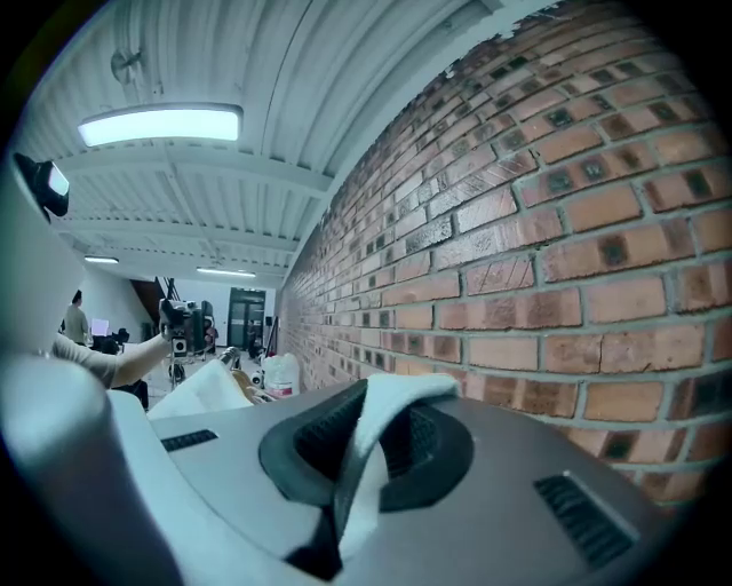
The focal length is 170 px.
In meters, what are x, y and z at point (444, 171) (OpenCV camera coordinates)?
(0.175, -0.289, 0.329)

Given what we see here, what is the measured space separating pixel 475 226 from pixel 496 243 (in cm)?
5.5

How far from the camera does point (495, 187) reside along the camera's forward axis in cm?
23.4

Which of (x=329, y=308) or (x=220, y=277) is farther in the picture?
(x=220, y=277)

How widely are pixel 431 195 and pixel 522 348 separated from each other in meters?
0.364

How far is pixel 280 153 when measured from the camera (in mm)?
1067

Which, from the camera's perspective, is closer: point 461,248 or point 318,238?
point 461,248

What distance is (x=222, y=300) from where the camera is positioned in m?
4.457

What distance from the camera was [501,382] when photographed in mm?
208

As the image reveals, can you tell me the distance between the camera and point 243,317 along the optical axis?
451.0 cm

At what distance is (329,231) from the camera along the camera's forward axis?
40.31 inches

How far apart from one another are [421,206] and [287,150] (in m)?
1.378

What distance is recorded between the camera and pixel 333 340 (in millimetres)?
797

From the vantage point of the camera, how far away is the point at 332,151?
3.622 ft

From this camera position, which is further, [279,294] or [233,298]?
[233,298]

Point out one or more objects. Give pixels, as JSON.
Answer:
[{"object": "fabric", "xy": [370, 452]}]

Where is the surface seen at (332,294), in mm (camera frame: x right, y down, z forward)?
(-186, -4, 858)

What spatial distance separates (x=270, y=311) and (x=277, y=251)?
278.4 cm
